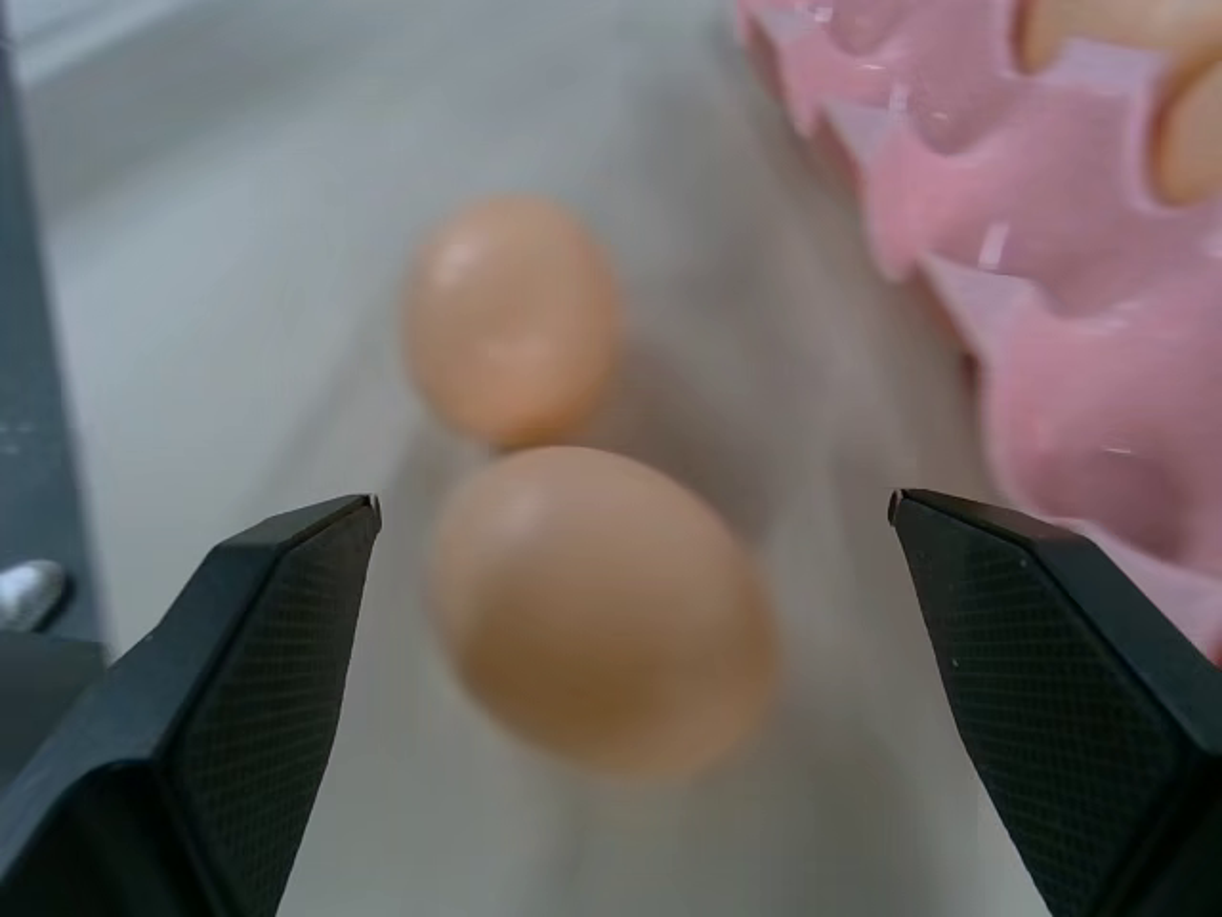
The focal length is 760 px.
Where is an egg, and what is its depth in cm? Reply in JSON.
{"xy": [602, 608], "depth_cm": 9.5}
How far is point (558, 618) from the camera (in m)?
0.095
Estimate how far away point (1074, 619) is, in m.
0.066
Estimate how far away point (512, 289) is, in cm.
12.6
